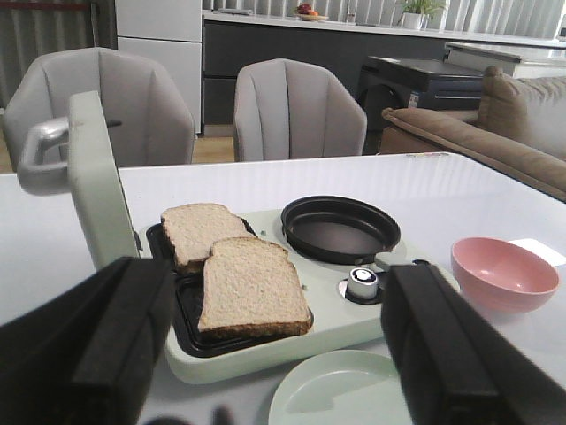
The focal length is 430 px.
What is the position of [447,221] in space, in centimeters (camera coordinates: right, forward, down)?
(30.6, 81.5, 5.1)

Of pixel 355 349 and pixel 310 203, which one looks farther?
pixel 310 203

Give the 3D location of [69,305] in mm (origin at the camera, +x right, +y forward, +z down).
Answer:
(-42, 87, 22)

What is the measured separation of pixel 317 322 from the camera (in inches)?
17.37

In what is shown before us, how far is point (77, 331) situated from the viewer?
8.4cm

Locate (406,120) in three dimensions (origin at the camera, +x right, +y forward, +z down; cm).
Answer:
(54.0, 192.3, -32.3)

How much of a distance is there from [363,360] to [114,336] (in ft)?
1.357

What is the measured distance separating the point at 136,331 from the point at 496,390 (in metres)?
0.067

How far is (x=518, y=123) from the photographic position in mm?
1834

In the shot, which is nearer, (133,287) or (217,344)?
(133,287)

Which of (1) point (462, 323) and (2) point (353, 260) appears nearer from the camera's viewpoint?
(1) point (462, 323)

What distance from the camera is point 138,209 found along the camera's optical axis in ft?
2.428

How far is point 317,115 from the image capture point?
1508mm

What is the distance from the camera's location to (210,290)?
1.449ft

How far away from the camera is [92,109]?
405 millimetres

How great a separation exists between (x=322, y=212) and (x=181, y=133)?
71.5cm

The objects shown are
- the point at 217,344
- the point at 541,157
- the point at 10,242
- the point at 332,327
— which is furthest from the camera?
the point at 541,157

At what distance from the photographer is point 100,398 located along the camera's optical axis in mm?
76

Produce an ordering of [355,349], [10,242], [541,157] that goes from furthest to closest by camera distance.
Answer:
[541,157], [10,242], [355,349]

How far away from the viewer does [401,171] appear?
1043 mm

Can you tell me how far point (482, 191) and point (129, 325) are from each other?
3.263 ft

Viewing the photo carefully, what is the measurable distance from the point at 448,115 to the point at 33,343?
2.172 meters

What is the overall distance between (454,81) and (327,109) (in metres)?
0.957
